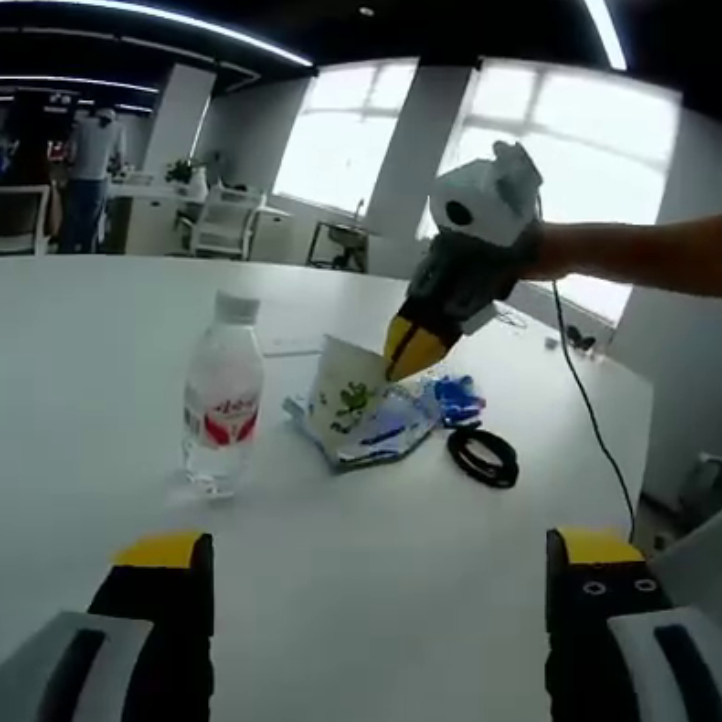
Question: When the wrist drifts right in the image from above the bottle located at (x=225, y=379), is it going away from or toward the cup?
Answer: toward

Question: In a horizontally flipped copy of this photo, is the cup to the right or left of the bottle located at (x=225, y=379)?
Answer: left

